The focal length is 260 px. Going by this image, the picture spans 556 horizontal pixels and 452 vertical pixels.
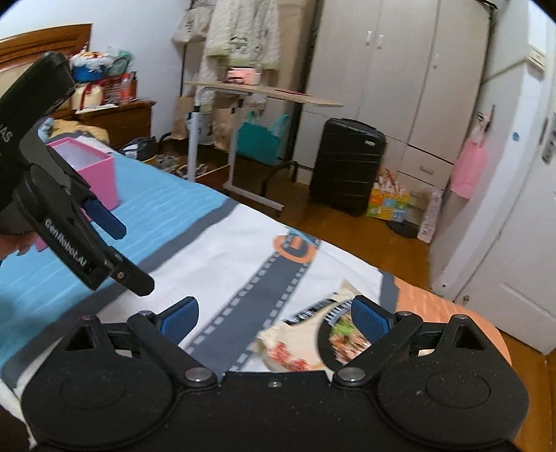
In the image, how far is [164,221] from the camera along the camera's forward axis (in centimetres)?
45.8

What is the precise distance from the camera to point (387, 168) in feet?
4.89

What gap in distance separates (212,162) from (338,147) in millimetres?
912

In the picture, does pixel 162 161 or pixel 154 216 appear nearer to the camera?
pixel 154 216

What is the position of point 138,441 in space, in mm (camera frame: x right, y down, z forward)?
(-26, 38, 33)

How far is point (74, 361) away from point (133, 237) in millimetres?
408

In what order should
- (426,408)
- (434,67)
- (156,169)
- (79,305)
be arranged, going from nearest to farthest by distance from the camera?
(426,408)
(79,305)
(156,169)
(434,67)

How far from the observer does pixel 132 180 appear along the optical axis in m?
0.56

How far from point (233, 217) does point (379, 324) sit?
0.44 m

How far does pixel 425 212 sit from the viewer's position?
1397 mm

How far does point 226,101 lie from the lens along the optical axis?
1488 millimetres

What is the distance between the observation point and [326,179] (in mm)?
1477

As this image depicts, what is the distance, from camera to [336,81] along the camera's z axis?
131.4 centimetres

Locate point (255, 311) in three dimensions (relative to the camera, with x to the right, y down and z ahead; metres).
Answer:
(-0.024, 0.090, 0.324)

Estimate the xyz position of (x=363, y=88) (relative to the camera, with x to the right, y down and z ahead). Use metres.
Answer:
(0.531, -0.913, 1.288)

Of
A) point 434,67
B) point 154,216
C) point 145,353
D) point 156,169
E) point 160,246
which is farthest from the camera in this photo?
point 434,67

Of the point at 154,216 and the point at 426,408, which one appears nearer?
the point at 426,408

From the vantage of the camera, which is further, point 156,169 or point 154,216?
point 156,169

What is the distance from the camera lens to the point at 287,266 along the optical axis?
0.41 meters

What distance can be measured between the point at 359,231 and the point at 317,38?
3.981 ft

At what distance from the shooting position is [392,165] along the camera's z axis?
57.76 inches

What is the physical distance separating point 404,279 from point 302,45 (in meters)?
1.61

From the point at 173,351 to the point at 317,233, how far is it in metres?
1.28
